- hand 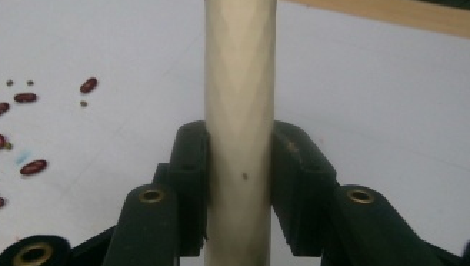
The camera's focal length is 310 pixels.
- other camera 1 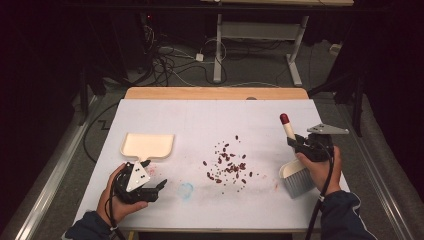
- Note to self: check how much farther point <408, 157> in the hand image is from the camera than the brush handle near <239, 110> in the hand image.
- 4.9 in farther.
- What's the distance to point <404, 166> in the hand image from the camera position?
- About 8.4 in.
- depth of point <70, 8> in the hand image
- That's 12.5 in.
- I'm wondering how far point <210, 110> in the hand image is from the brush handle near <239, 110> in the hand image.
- Close to 0.4 in.
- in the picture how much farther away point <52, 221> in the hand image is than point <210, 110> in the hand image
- It's 3.2 in farther away.
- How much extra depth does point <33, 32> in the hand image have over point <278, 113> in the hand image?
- Looks like 2.2 in.
